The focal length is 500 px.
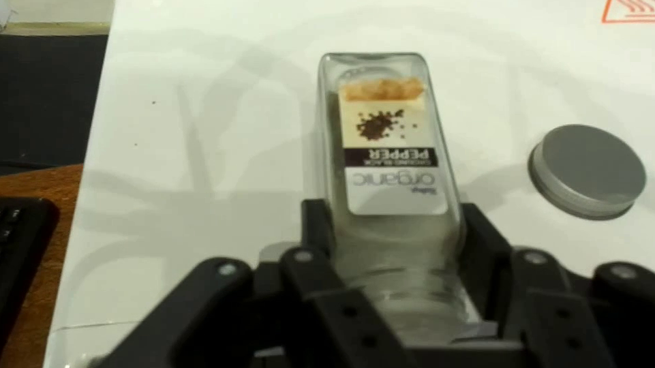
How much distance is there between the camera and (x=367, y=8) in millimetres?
280

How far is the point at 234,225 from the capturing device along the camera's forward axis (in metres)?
0.196

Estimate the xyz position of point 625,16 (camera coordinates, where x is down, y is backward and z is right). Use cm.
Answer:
(-9.6, -29.7, 17.0)

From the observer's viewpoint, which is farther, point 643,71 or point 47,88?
point 47,88

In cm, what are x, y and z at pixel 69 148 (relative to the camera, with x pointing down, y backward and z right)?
(-10.4, -140.9, -75.2)

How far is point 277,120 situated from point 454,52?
0.104 meters

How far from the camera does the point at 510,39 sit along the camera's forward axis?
275 mm

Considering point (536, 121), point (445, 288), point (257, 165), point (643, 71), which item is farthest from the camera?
point (643, 71)

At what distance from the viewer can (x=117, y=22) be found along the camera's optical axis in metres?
0.265

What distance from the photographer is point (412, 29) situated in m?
0.273

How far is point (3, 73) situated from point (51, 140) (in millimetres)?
383

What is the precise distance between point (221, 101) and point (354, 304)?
15.9cm

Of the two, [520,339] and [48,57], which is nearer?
[520,339]

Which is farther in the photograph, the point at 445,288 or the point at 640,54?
the point at 640,54

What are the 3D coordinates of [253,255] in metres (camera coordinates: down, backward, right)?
(0.027, -0.189, -0.028)

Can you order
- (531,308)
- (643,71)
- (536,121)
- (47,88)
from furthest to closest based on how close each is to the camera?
(47,88) → (643,71) → (536,121) → (531,308)

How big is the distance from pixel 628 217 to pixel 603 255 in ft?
0.080

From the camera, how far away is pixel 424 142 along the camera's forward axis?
0.179 m

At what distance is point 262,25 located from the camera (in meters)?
0.267

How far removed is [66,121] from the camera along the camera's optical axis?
1473mm

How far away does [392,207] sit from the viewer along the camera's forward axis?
163mm

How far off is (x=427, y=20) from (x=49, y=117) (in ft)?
4.955

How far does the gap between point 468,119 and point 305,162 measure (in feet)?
0.263
